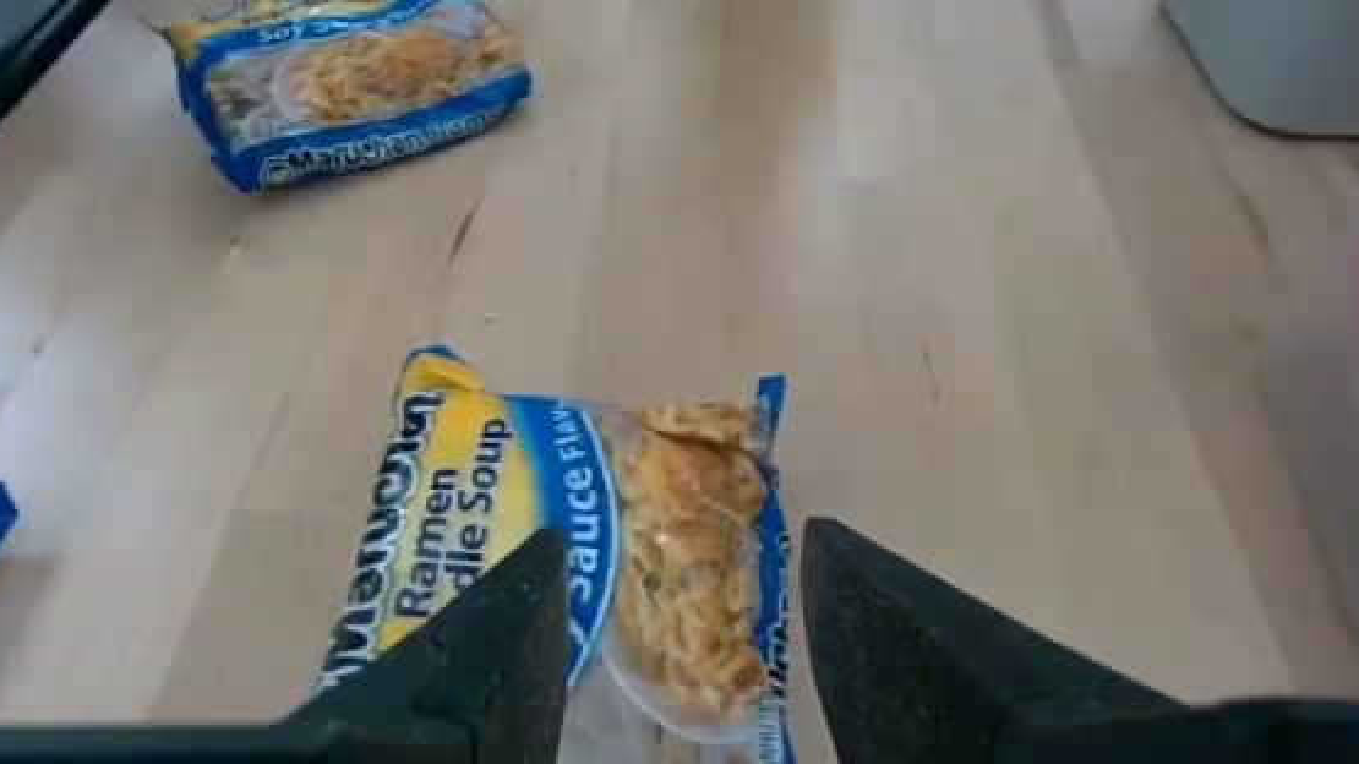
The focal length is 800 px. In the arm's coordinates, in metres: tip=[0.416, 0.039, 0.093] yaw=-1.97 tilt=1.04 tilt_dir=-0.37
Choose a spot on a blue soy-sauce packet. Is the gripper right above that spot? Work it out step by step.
Blue soy-sauce packet: at (628, 552)
Where the gripper would land: (667, 745)
Offset right in the image ≈ -0.008 m
Offset up in the image ≈ 0.042 m
Image right, in the arm's axes = (cos(yaw), sin(yaw)) = (cos(-1.97), sin(-1.97)) = (-0.389, -0.921)
Image up, in the arm's axes = (-sin(yaw), cos(yaw)) = (0.921, -0.389)
Move = offset right × image right + offset up × image up = -0.008 × (-0.389, -0.921) + 0.042 × (0.921, -0.389) = (0.042, -0.009) m
Goal = tip + move = (0.416, 0.039) + (0.042, -0.009) = (0.458, 0.030) m
Length of the move = √(0.042² + (-0.009)²) = 0.043 m
Lined up (within 0.02 m)? 0.043 ≥ 0.02, so no
